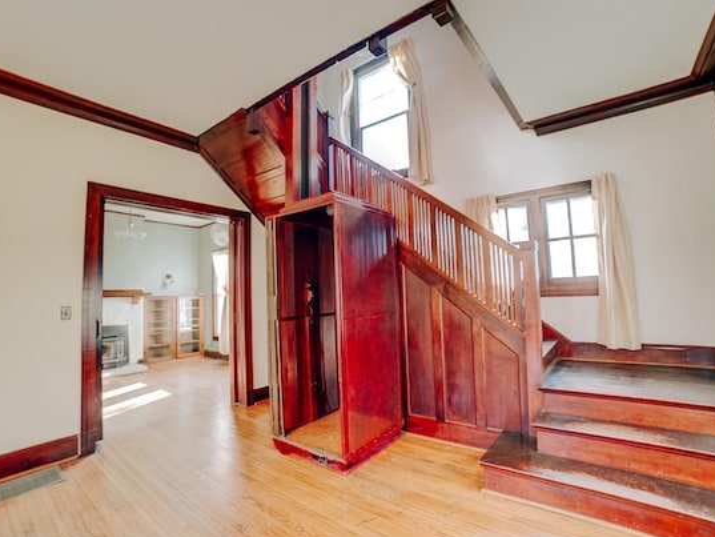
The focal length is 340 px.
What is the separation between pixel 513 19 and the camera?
227 centimetres

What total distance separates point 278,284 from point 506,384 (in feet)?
6.95

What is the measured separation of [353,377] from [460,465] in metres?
1.03

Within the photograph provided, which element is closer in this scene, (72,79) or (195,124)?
(72,79)

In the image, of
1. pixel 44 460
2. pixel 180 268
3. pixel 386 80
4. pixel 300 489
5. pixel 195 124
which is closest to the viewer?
pixel 300 489

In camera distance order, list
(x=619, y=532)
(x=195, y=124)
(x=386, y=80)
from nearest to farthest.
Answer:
(x=619, y=532), (x=195, y=124), (x=386, y=80)

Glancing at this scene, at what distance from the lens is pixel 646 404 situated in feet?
7.29

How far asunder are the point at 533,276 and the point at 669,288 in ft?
5.56

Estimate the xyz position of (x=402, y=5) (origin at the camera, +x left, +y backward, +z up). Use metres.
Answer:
(-0.29, -2.06, 1.64)

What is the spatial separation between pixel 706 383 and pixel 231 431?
410 cm

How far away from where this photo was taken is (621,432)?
7.03 feet

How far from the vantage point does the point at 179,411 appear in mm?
4106

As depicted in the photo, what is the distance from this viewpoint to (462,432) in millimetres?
2850

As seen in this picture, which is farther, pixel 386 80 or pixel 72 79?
pixel 386 80

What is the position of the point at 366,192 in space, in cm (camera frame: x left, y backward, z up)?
(-10, -347, 79)

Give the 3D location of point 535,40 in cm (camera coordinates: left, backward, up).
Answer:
(-134, -244, 171)

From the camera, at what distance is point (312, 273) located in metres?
3.51

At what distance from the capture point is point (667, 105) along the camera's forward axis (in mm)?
3023

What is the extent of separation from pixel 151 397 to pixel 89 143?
131 inches

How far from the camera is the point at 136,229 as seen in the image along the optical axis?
763 cm

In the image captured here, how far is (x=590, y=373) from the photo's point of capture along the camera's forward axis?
2.87 m

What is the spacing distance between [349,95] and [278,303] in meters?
4.27

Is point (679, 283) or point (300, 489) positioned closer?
point (300, 489)
